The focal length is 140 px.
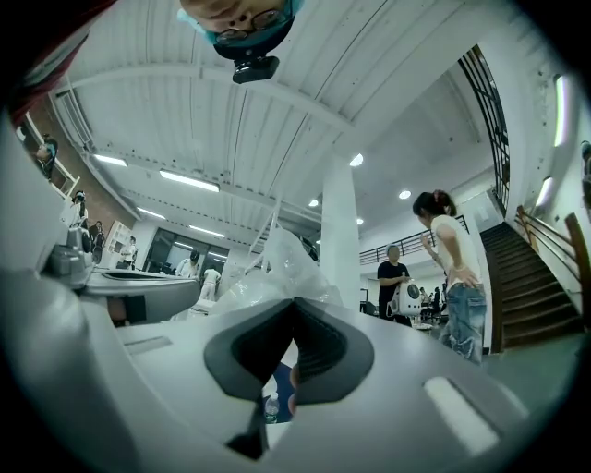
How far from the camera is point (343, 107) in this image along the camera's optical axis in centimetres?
119.9

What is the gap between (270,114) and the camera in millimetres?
1373

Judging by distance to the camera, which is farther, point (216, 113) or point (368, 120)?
point (216, 113)

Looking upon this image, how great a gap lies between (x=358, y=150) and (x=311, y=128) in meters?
0.639

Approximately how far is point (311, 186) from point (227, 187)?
5.540 ft

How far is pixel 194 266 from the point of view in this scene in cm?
230.1

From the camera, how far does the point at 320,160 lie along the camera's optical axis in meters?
1.876

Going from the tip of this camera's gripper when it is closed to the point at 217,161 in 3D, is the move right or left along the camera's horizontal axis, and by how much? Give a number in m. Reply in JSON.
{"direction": "left", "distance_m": 1.385}

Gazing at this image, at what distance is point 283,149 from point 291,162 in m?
0.250

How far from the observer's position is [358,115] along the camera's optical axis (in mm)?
1213

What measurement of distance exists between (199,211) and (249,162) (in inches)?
115.21

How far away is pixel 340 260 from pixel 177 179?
9.337ft

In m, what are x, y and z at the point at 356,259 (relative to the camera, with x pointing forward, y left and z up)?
(1.064, -0.483, -0.216)

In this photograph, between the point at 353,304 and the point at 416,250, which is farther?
the point at 416,250

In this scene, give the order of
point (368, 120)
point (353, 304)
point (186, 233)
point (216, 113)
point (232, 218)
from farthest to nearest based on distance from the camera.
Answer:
point (186, 233)
point (232, 218)
point (216, 113)
point (368, 120)
point (353, 304)

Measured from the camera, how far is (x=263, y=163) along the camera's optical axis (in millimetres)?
2106

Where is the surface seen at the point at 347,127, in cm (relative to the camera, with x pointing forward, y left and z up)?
(123.2, -53.9, 112.4)

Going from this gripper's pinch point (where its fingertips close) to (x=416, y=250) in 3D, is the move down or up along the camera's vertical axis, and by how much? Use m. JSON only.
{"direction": "down", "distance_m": 0.791}

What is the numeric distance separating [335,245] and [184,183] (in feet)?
12.092

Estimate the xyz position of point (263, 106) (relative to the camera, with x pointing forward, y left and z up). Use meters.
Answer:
(1.290, 0.393, 1.481)

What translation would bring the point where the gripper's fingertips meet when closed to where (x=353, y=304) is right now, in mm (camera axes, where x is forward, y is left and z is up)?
(800, -414, -469)

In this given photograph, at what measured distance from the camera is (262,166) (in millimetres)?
2165

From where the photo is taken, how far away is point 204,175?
7.987 feet

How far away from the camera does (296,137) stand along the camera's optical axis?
1.634m

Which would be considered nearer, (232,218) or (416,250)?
(232,218)

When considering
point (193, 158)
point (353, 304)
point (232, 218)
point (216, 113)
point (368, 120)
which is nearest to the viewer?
point (353, 304)

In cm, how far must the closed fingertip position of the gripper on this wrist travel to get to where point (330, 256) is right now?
100.1
